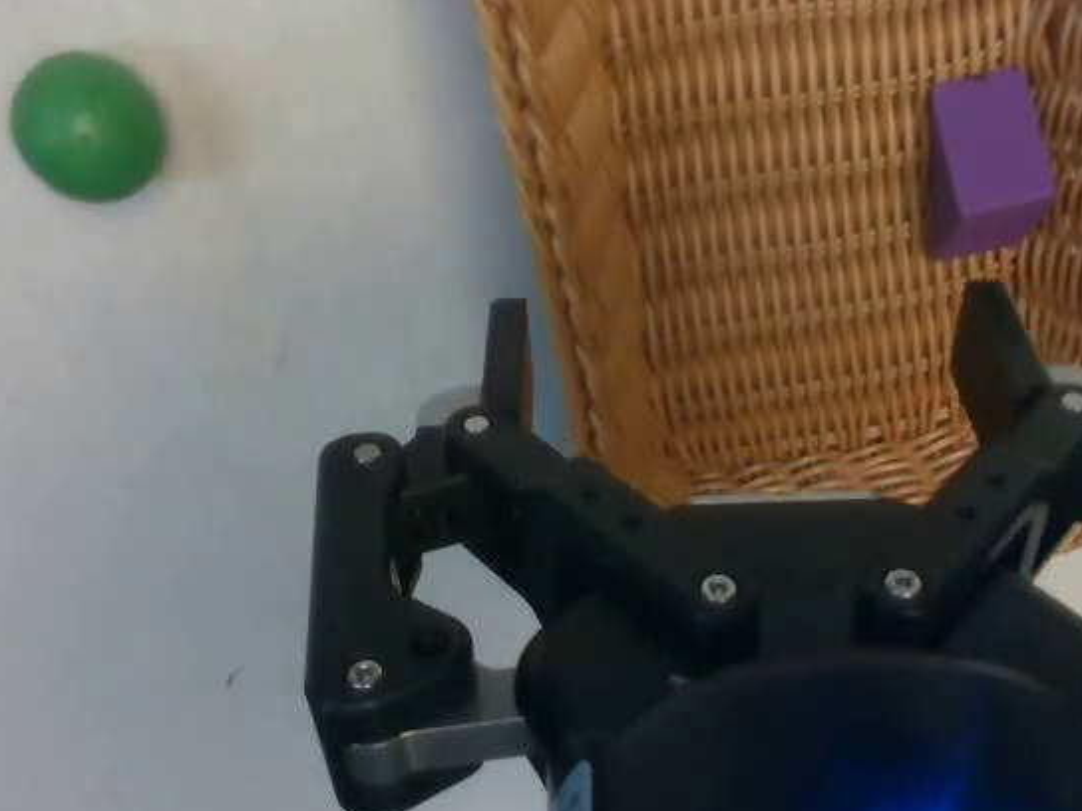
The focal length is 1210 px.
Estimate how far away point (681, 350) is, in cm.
42.8
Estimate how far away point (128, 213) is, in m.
0.410
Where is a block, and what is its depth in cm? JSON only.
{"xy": [993, 185], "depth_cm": 37.0}
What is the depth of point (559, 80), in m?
0.331
